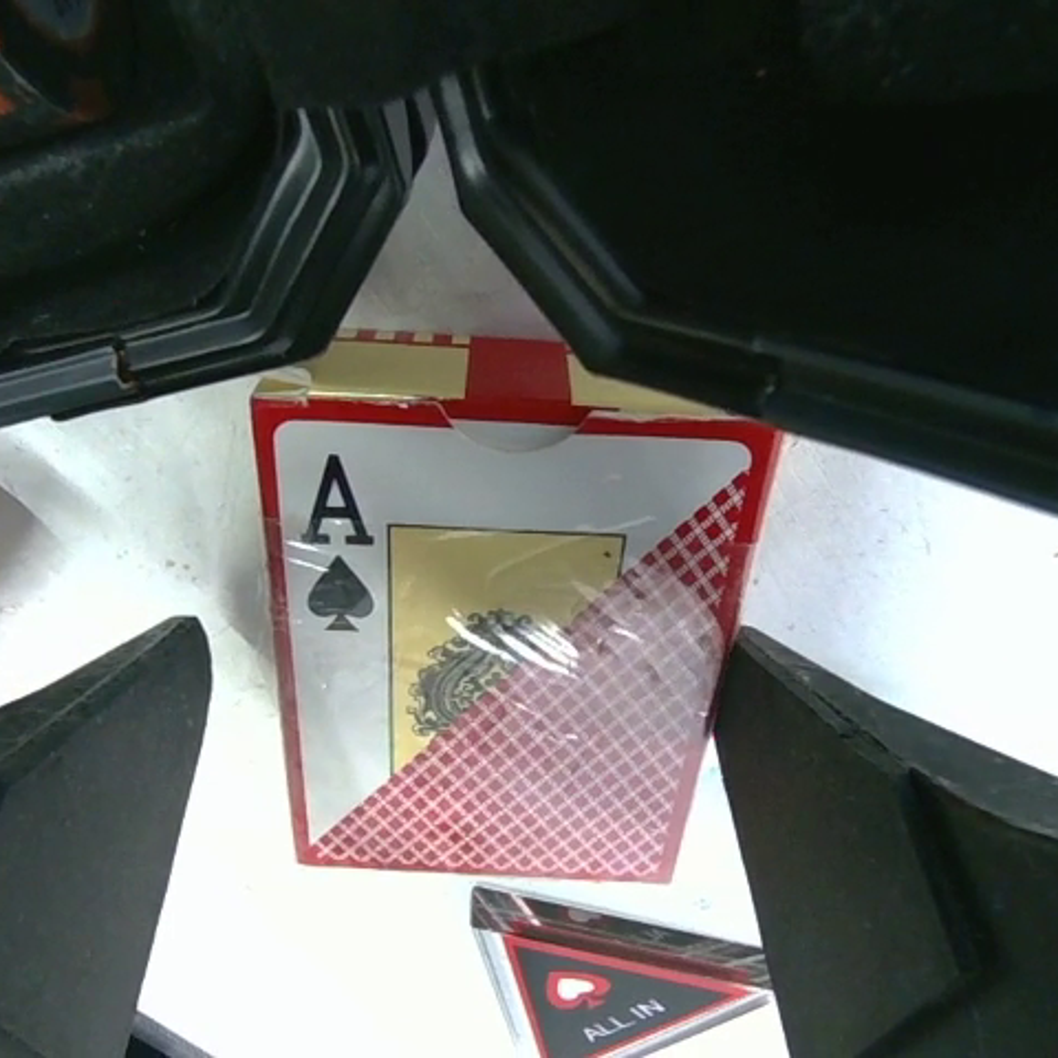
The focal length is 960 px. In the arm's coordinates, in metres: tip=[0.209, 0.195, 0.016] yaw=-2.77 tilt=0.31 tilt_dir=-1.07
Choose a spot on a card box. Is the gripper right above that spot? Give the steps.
Card box: pixel (501, 629)
Going straight down, the gripper lands at: (455, 644)
Gap right in the image ~ 0.007 m
Gap up in the image ~ 0.011 m
Image right, in the arm's axes = (cos(yaw), sin(yaw)) = (cos(-2.77), sin(-2.77)) = (-0.932, -0.363)
Image up, in the arm's axes = (-sin(yaw), cos(yaw)) = (0.363, -0.932)
Move = gap right * image right + gap up * image up = 0.007 * (-0.932, -0.363) + 0.011 * (0.363, -0.932) = (-0.003, -0.013) m
Goal = tip + move = (0.209, 0.195) + (-0.003, -0.013) = (0.206, 0.182) m
Length of the move = sqrt((-0.003)**2 + (-0.013)**2) = 0.013 m
Lined up (within 0.02 m)? 0.013 < 0.02, so yes
